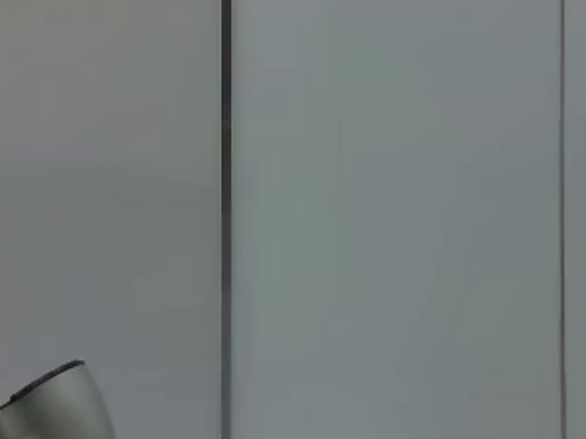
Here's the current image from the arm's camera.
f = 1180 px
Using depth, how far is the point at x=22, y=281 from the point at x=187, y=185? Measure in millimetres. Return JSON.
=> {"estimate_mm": 147}
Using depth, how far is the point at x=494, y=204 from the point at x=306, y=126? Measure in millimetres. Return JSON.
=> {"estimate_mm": 210}
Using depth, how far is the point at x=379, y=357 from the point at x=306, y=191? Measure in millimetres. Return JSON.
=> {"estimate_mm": 140}
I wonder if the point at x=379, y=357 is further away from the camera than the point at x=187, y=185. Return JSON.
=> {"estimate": false}
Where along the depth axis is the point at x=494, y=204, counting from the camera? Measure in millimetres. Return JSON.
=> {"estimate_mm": 644}
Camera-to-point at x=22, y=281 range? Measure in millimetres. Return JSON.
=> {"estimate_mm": 860}
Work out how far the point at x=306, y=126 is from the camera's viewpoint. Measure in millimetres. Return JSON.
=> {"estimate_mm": 820}
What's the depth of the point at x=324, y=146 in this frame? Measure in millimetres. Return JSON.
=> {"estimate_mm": 799}
